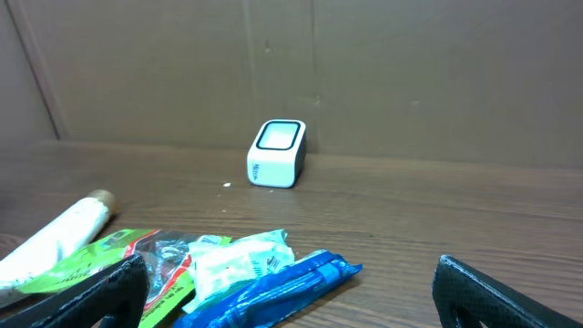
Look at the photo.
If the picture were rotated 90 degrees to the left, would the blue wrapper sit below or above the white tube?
above
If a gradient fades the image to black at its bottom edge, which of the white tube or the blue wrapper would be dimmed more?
the blue wrapper
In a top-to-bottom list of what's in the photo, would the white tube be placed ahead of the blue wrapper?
yes
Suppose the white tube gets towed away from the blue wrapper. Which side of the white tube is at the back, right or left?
right
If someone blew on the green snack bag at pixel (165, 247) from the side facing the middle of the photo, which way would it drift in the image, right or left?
left
